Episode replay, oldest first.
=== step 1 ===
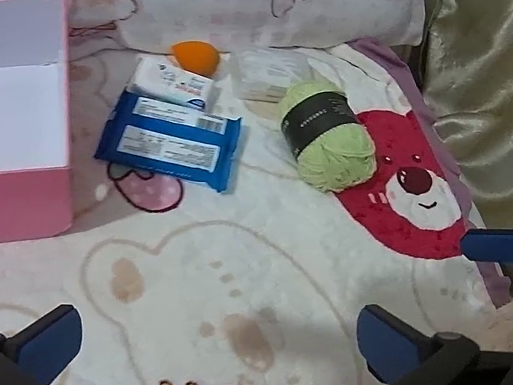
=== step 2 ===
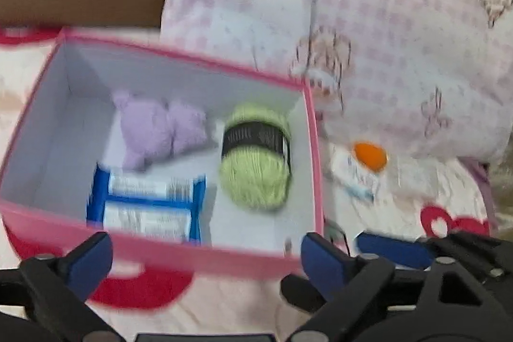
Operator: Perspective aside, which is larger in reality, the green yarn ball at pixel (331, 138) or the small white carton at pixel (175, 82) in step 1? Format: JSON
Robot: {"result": "green yarn ball"}
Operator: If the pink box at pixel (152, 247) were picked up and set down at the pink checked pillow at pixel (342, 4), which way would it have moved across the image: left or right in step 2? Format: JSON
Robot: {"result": "right"}
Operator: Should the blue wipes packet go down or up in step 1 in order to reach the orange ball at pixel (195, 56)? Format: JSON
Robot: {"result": "up"}
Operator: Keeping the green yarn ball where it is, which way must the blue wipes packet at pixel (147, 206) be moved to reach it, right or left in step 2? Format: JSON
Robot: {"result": "right"}
